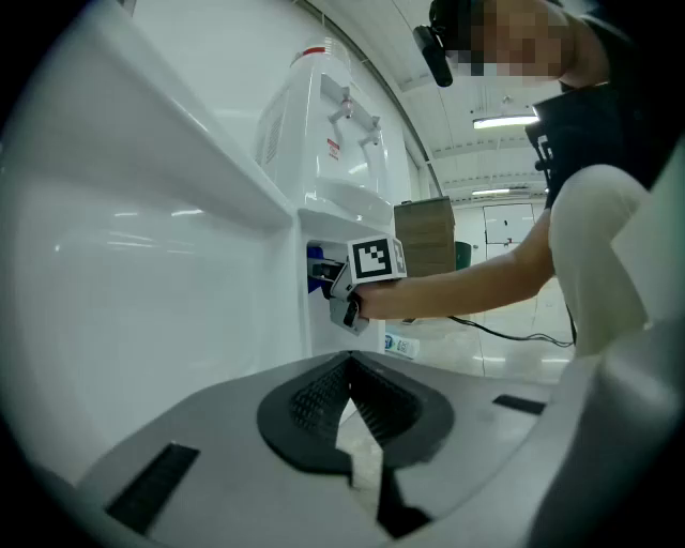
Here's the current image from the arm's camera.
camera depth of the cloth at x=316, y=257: 11.5 in
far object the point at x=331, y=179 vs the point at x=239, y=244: the point at x=331, y=179
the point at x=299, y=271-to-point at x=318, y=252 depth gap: 3.0 in
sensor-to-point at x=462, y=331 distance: 25.2 in
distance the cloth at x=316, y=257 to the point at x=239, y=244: 6.4 in
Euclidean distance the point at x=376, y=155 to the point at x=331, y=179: 11.0 in
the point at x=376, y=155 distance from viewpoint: 15.6 in
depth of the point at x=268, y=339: 6.9 in
